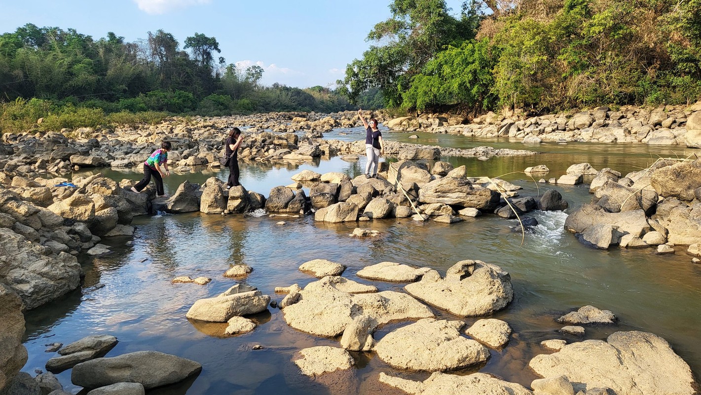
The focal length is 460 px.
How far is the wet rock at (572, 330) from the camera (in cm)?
519.1
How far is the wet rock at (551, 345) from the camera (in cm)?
489.5
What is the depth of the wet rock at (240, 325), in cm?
538.7
